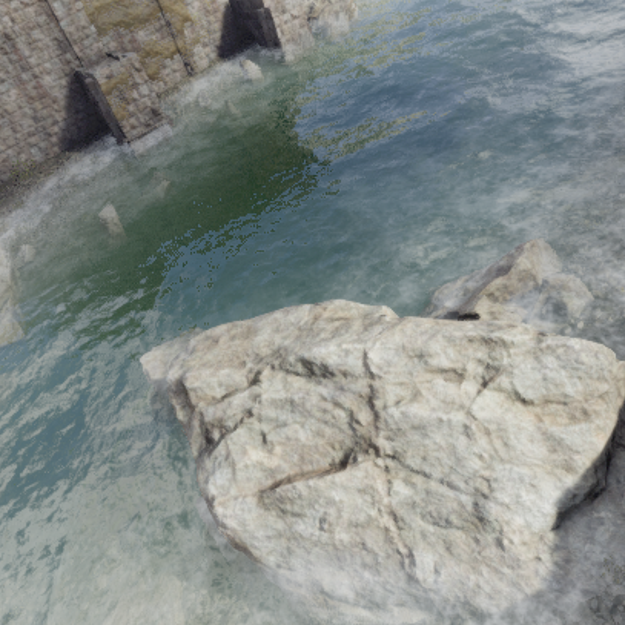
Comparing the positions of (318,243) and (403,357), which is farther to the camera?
(318,243)

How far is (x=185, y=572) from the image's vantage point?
32.2ft

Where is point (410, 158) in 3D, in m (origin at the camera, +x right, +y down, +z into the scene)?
(3.47, -5.50, 17.01)

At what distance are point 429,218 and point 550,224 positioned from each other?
351 centimetres

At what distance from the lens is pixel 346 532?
7587 millimetres

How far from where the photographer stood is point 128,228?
18221 mm

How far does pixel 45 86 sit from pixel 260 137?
32.9ft

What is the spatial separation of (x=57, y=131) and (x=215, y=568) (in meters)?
20.6

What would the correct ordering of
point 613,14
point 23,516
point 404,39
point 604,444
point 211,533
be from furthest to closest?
point 404,39
point 613,14
point 23,516
point 211,533
point 604,444

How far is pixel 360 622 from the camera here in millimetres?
7993

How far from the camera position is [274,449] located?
8.03m

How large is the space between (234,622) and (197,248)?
1110 centimetres

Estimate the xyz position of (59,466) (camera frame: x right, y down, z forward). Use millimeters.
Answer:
(-6296, 3724, 12460)

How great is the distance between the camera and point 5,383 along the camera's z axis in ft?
47.0

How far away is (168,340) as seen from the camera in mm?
12433

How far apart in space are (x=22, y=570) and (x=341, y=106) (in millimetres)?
18900

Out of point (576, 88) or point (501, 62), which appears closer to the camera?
point (576, 88)

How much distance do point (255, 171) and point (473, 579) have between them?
51.4 ft

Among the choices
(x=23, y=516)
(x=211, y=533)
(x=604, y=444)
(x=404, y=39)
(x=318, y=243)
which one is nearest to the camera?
(x=604, y=444)

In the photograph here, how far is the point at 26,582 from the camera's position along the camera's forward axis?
35.1ft

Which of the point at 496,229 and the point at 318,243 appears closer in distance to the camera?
the point at 496,229

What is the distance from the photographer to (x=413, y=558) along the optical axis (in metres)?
7.38

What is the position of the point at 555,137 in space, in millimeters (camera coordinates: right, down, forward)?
(7254, -5306, 14494)
